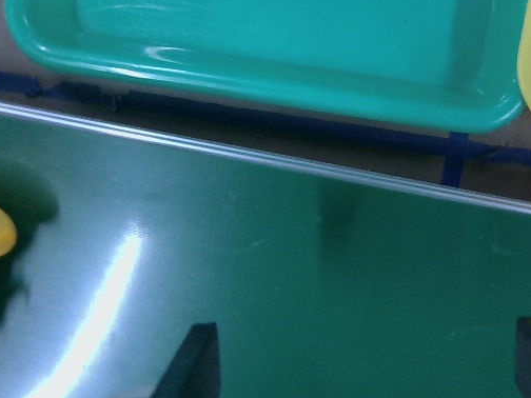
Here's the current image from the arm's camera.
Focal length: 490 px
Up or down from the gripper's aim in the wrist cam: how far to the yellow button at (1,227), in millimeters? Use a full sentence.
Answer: The vertical component of the yellow button at (1,227)'s offset from the gripper axis, in the wrist image, is 27 millimeters up.
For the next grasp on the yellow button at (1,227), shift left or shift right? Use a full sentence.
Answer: Measured against the claw, the yellow button at (1,227) lies left.
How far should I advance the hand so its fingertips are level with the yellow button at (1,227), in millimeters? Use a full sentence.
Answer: Measured along the approach axis, the fingertips are short of the yellow button at (1,227) by 29 millimeters.
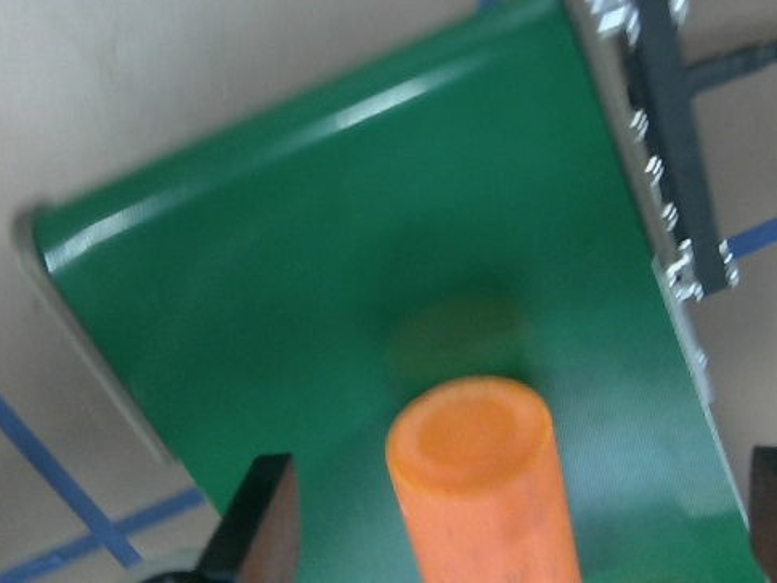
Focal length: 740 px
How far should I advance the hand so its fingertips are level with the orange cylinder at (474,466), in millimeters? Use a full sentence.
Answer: Measured along the approach axis, the fingertips are short of the orange cylinder at (474,466) by 30 millimeters.
